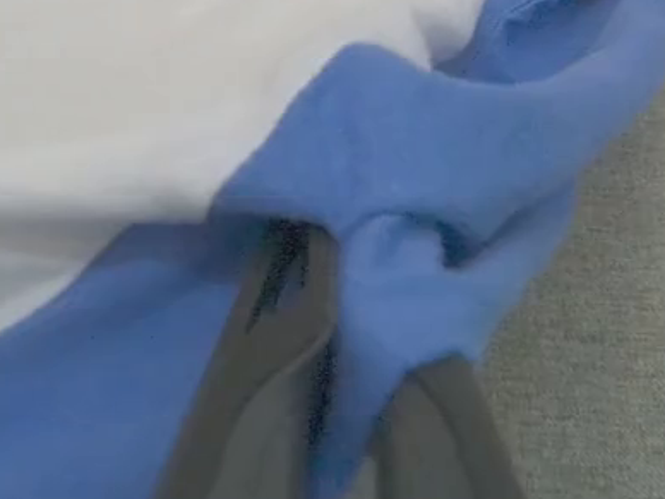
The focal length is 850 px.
Give me the direct distance from the surface at x=573, y=395 to the surface at x=275, y=6.
Options: 0.15 m | 0.10 m
=> 0.15 m
is the surface at x=443, y=2 more distant from the lens than the surface at x=573, y=395
Options: Yes | No
=> Yes
Compare the surface at x=275, y=6 with the surface at x=511, y=355: which one is closer to the camera?
Options: the surface at x=511, y=355 | the surface at x=275, y=6
=> the surface at x=511, y=355
Ranking the surface at x=619, y=494 and the surface at x=14, y=30 by distance from the camera, which comes out farther?
Options: the surface at x=619, y=494 | the surface at x=14, y=30
=> the surface at x=14, y=30
The surface at x=412, y=419 — depth?
Options: 0.04 m | 0.31 m | 0.15 m | 0.07 m
=> 0.07 m
What's the distance between the surface at x=412, y=419 and the surface at x=619, y=494?
Options: 0.06 m | 0.12 m
=> 0.12 m
